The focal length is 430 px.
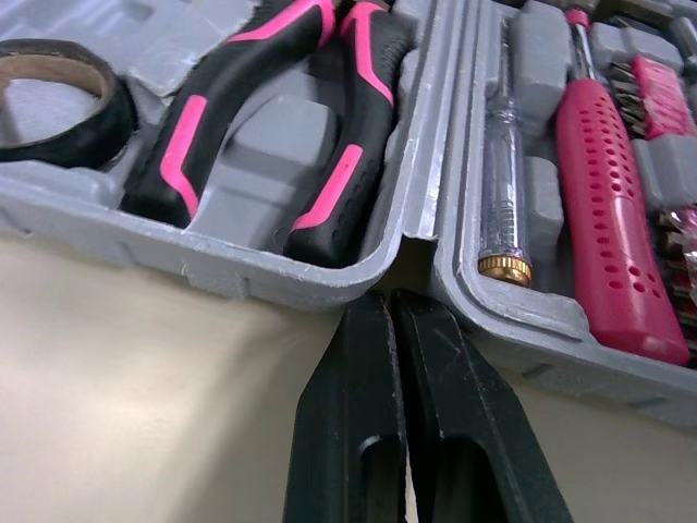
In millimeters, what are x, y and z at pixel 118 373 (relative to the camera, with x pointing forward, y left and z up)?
(86, 48, -22)

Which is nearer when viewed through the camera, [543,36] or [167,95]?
[167,95]

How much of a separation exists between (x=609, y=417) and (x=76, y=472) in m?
0.113

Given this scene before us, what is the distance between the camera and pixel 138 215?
0.300 feet

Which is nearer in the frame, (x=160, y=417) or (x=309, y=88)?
(x=160, y=417)

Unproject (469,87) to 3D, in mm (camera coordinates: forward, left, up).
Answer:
(127, -35, 52)

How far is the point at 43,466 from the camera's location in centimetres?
7.6

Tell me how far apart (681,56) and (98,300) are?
0.226m

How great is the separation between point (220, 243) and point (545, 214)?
8.2cm

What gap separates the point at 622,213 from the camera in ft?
0.359

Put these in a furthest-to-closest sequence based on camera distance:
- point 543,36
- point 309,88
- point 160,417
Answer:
point 543,36
point 309,88
point 160,417

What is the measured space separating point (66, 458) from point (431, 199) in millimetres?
89

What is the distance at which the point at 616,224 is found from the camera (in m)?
0.107

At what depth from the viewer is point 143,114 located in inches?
4.11

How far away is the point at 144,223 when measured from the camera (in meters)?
0.080

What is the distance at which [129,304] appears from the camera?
3.67 inches

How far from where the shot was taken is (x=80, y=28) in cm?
12.4

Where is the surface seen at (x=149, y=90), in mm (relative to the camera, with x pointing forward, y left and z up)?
(104, 50, 42)

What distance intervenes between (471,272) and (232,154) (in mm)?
66

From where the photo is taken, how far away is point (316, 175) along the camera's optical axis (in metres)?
0.109

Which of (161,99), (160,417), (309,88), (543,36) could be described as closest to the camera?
(160,417)

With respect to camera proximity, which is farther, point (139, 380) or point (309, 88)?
point (309, 88)
